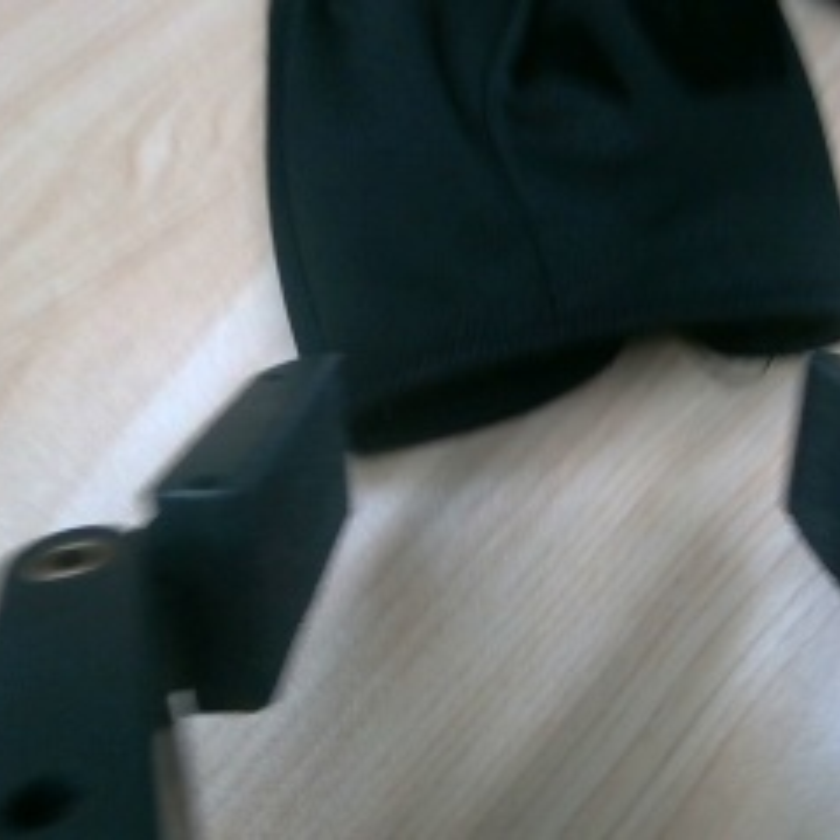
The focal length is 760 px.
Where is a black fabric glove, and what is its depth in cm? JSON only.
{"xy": [554, 183], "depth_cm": 13.1}
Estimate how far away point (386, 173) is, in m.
0.133
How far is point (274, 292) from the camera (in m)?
0.134
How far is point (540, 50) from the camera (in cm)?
14.4
